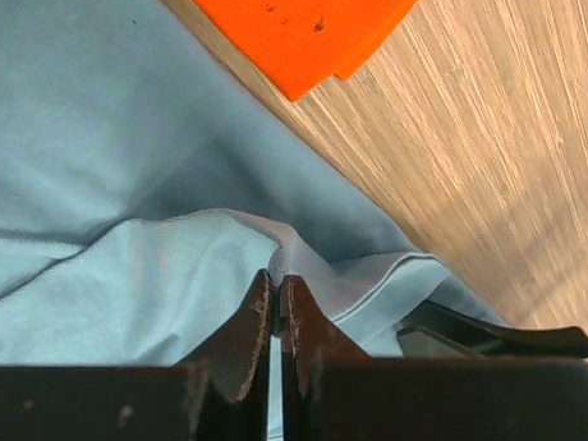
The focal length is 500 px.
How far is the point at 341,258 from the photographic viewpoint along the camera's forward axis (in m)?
0.262

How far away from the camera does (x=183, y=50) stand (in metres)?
0.175

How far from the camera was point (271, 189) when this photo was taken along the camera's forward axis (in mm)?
222

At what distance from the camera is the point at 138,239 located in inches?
7.86

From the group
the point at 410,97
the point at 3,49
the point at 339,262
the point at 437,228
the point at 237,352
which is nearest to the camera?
the point at 237,352

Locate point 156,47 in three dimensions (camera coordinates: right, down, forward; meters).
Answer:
(-0.047, -0.059, 0.171)

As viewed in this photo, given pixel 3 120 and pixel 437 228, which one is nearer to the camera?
pixel 3 120

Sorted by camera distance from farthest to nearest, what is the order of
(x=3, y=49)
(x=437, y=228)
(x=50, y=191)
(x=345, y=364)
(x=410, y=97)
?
(x=437, y=228) → (x=410, y=97) → (x=50, y=191) → (x=3, y=49) → (x=345, y=364)

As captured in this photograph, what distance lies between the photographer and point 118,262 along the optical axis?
199mm

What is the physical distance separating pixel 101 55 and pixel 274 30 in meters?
0.060

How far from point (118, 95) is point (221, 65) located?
0.040 m

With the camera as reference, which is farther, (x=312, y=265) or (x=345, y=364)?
(x=312, y=265)

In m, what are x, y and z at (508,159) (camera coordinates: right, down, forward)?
(0.125, -0.036, 0.293)

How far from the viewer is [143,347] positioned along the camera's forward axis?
22.6 centimetres

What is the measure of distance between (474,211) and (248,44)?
0.611 feet

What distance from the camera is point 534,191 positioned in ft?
1.055

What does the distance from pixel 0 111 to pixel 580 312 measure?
0.465 meters

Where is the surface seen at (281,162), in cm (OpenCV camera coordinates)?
(-0.5, -2.5, 21.6)

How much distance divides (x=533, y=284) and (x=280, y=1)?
0.304m

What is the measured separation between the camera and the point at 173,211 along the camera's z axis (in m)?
0.207

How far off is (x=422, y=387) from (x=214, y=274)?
194 mm

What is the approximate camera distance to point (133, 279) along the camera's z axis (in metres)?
0.207

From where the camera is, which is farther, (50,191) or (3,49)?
(50,191)
